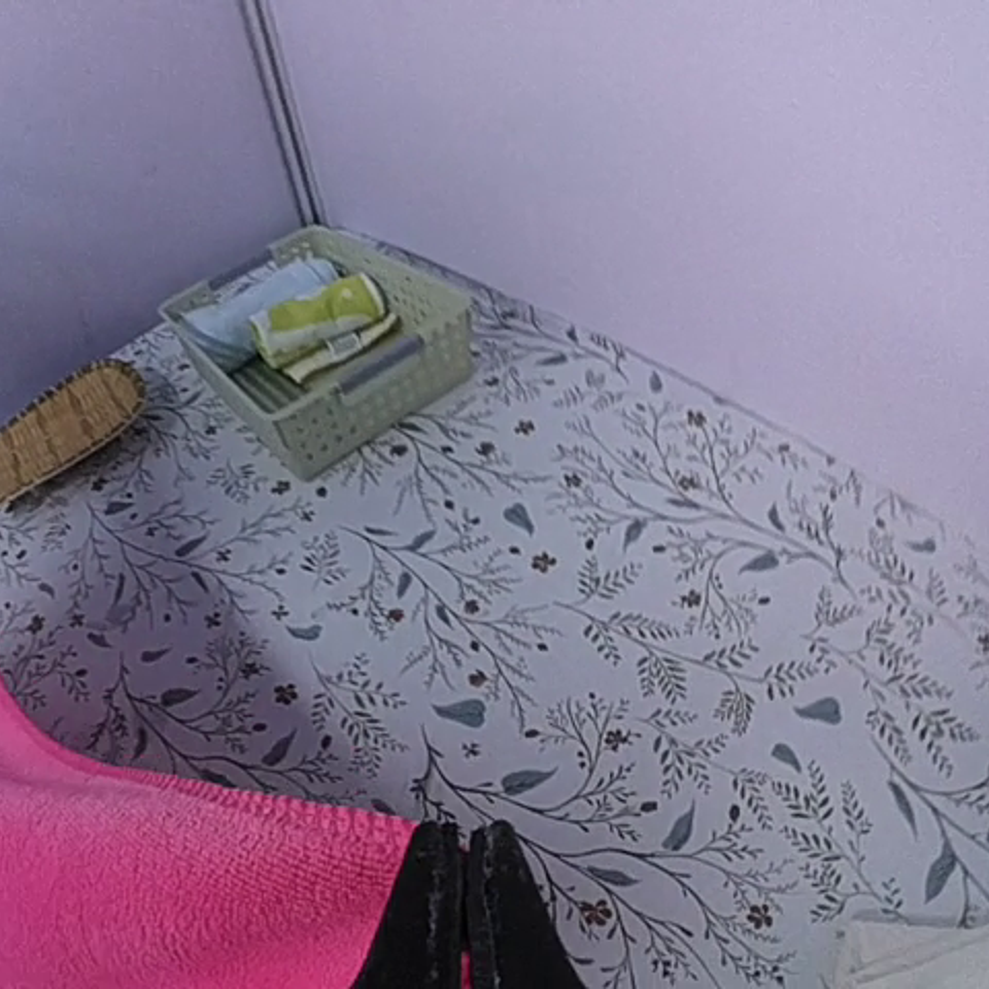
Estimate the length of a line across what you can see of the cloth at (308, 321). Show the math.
True size ≈ 13.3 cm
Opposite edges: (259, 345), (378, 289)
Apparent size = sqrt((378 - 259)^2 + (345 - 289)^2) = 132 px
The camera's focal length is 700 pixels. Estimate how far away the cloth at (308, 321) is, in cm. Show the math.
Depth = focal length * true size / apparent size = 700 * 13.3 / 132 = 70.5 cm
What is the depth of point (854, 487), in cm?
49.3
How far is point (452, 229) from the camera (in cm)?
74.4
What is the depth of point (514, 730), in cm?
41.1
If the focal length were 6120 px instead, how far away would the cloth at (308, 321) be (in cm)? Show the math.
Depth = focal length * true size / apparent size = 6120 * 13.3 / 132 = 616.6 cm
